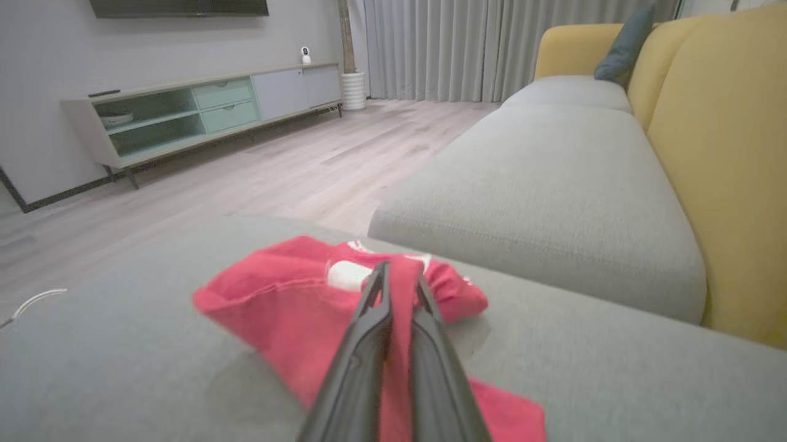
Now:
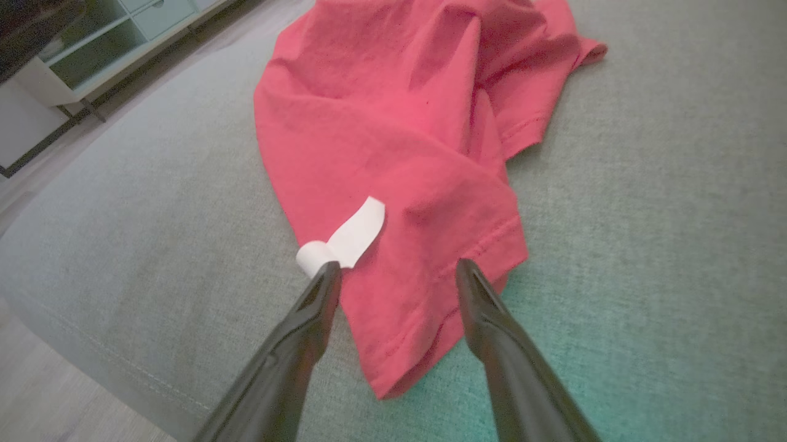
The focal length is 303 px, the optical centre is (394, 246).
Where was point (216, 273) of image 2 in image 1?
out of view
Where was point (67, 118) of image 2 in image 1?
[107, 174]
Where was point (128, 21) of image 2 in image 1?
[196, 115]
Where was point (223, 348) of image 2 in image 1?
out of view
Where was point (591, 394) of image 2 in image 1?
out of view
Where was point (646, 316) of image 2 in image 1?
out of view
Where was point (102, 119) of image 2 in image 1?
[135, 186]
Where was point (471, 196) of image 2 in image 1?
out of view
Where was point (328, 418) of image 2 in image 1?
out of view
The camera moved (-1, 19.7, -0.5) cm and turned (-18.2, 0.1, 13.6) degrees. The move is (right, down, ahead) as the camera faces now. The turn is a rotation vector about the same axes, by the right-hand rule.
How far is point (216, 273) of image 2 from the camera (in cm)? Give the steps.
Same point in image 1: out of view, so can't triangulate
Depth by eye ≈ 18.9 cm
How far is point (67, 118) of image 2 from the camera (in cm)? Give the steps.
Same point in image 1: (107, 174)
Lens distortion: too large to triangulate
Depth by eye ≈ 170.2 cm
